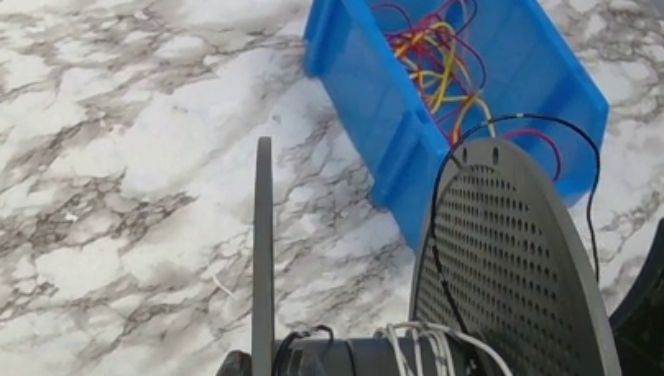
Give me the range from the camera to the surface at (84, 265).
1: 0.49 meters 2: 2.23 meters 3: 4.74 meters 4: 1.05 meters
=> 1
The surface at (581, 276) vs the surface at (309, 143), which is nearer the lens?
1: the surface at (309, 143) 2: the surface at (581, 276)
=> 2
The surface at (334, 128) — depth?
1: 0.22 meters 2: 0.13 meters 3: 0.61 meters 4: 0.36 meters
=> 3
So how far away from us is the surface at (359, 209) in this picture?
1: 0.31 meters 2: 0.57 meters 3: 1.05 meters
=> 2
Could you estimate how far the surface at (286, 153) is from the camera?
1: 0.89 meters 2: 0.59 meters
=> 2
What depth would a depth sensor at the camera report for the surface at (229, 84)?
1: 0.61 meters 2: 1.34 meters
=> 1
